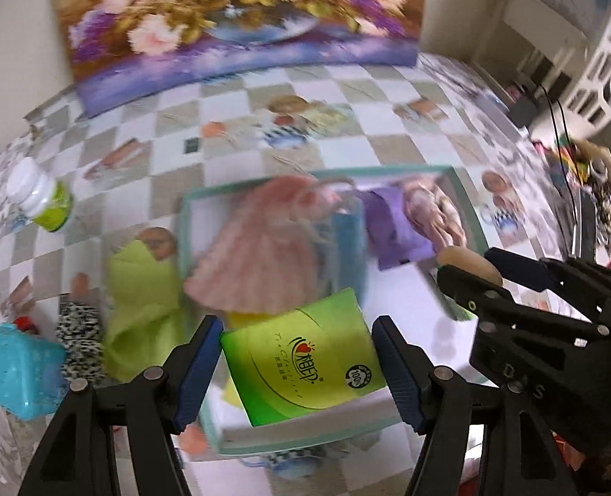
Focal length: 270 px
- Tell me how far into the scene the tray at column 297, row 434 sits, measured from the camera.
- The tray at column 297, row 434 appears at a camera distance of 18.9 cm.
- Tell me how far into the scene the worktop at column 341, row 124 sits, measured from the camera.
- The worktop at column 341, row 124 appears at a camera distance of 31.5 cm.
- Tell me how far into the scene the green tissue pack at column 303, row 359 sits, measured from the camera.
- The green tissue pack at column 303, row 359 appears at a camera distance of 10.3 cm.
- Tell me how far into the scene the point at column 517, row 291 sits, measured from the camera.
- The point at column 517, row 291 appears at a camera distance of 25.5 cm.
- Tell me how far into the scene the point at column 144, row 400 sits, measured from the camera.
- The point at column 144, row 400 appears at a camera distance of 5.8 cm.
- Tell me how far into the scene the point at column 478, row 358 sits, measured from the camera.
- The point at column 478, row 358 appears at a camera distance of 8.4 cm.
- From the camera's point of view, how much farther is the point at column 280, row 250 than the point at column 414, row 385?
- Behind the point at column 414, row 385, at a greater camera distance, sits the point at column 280, row 250, by 14.5 cm.
